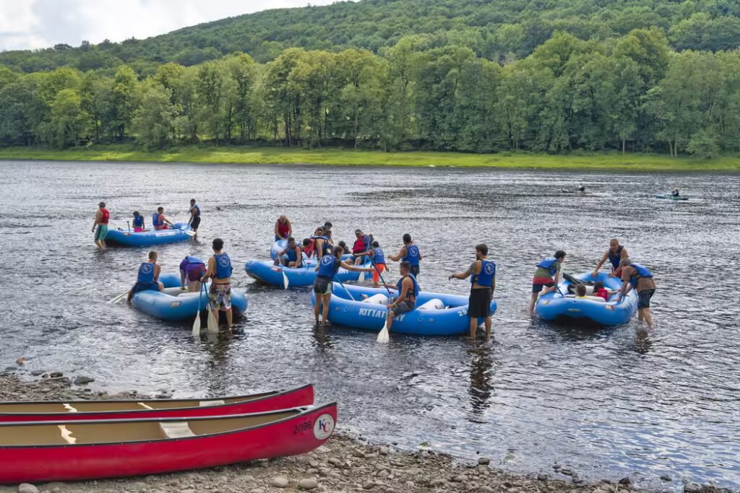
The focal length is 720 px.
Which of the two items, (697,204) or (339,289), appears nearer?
(339,289)

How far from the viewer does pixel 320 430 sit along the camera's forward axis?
390 inches

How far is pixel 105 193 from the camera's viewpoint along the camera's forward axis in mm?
58594

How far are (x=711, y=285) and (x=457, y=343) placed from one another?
12.1m

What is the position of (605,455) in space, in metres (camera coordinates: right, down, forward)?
(3.63, 3.23, 11.04)

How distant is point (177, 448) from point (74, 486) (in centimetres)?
127

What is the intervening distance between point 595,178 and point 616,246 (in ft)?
198

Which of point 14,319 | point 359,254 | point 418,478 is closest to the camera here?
point 418,478

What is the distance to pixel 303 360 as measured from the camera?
1537 cm

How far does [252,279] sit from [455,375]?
11135 millimetres

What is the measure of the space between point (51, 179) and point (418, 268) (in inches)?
2511

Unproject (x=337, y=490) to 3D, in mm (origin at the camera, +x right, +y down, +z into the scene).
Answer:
(-427, 3172, 9289)

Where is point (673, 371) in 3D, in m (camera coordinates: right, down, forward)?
(6.34, 2.62, 14.97)

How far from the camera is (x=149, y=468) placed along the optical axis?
359 inches

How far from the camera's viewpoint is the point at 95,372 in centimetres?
1441

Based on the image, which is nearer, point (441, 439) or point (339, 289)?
point (441, 439)

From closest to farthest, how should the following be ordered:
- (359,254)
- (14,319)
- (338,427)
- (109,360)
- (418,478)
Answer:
(418,478)
(338,427)
(109,360)
(14,319)
(359,254)

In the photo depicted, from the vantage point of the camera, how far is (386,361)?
50.6 feet

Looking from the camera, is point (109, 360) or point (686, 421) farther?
point (109, 360)

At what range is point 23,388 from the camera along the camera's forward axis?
43.0ft

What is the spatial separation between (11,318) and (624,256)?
633 inches

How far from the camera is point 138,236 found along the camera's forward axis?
1220 inches

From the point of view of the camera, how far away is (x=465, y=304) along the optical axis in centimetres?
1811
